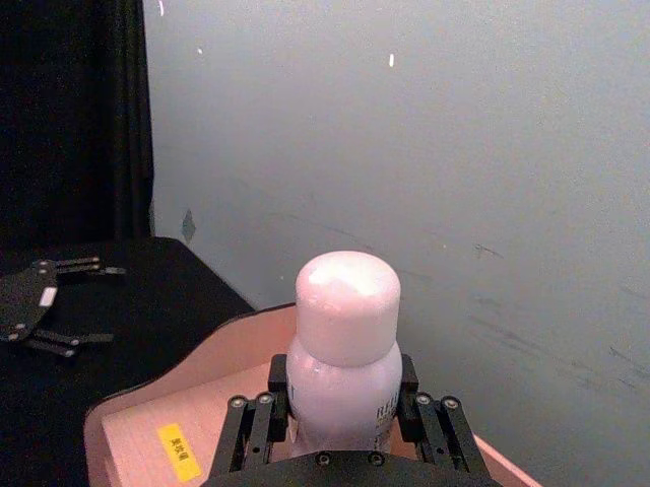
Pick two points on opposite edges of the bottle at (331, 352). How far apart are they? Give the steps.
Real size ≈ 3.9 cm
Opposite edges: (287, 354), (399, 351)
Size in the image = √((399 − 287)² + (354 − 351)²) = 112 px
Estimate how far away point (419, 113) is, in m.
0.35
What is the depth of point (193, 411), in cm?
30.4
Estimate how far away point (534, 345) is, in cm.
29.9
